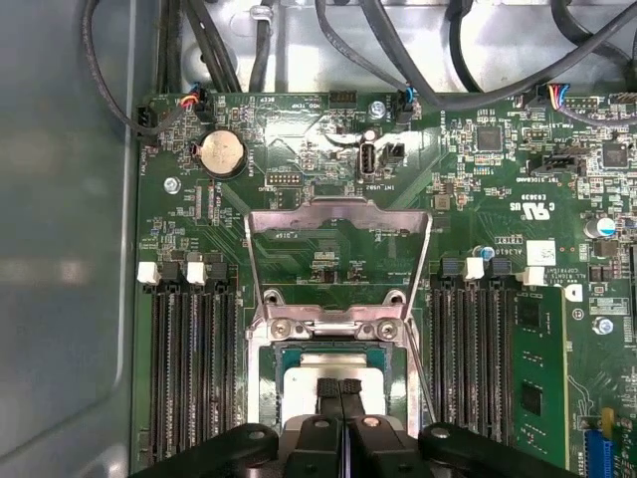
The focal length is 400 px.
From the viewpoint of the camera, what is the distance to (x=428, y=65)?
0.648 feet

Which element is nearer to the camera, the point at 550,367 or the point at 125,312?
the point at 550,367

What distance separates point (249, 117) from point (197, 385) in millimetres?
124

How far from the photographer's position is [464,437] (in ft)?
0.34

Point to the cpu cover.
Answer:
(338, 211)

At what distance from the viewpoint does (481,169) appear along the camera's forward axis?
181 mm

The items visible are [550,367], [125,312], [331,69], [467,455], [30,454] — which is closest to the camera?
[467,455]

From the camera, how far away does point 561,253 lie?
17.7 centimetres

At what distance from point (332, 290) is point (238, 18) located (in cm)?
14.9

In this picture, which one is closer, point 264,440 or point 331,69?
point 264,440

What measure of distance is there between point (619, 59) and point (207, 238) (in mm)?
206

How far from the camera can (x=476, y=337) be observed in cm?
17.3

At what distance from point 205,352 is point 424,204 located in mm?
118

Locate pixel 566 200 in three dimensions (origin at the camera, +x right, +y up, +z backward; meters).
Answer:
(0.115, 0.020, -0.179)

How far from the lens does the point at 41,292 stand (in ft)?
0.41

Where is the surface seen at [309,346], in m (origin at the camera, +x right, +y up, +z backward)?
(-0.003, -0.044, -0.171)

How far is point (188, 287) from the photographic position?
0.17m

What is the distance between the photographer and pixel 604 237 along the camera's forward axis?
17.5 centimetres
